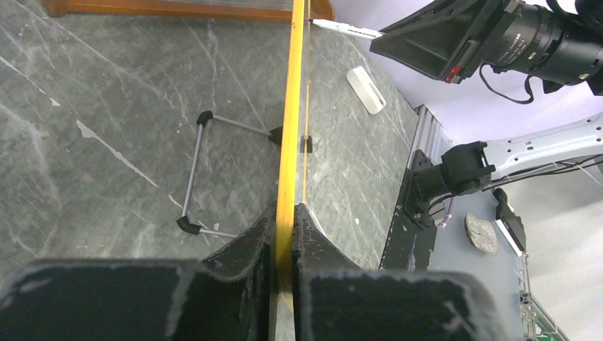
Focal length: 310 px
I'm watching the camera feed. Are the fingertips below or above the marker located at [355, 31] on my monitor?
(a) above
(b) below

(b) below

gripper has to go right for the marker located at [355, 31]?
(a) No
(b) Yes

(b) Yes

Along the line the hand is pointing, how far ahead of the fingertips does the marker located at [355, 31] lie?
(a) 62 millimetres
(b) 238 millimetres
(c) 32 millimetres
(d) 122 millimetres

(b) 238 millimetres

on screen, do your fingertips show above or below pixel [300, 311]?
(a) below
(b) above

(b) above

